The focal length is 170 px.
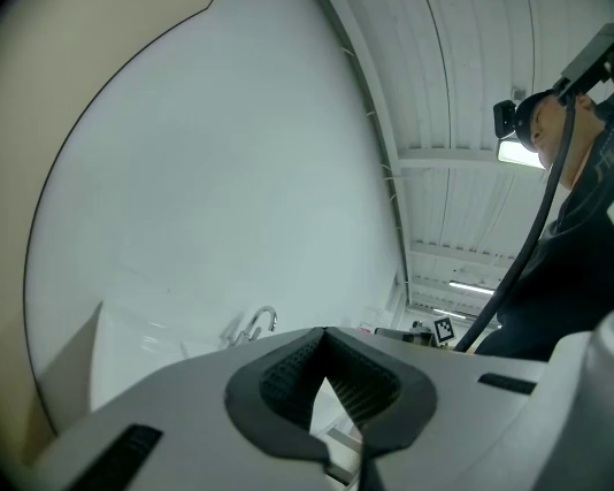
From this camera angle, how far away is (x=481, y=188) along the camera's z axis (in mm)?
1400

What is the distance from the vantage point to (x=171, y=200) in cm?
47.7

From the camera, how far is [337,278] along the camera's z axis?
1.358 metres

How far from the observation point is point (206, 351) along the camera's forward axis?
615 millimetres

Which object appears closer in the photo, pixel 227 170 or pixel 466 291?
pixel 227 170

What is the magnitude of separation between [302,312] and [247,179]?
2.733ft

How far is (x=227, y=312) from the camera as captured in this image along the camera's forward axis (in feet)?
2.249

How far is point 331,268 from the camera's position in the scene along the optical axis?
1265mm

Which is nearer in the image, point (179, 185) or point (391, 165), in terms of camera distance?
point (179, 185)

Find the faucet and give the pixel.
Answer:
(258, 322)

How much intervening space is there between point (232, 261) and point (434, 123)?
1.982 meters

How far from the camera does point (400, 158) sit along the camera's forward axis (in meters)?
1.557

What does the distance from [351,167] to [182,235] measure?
3.988 feet

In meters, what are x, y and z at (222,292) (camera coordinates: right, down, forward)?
(-0.340, 0.188, 0.662)

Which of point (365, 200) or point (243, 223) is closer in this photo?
point (243, 223)

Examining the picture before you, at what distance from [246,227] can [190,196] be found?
0.819ft

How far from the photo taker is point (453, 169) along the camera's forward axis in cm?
145.7

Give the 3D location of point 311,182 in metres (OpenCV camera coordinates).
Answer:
(0.019, -0.359, 0.958)
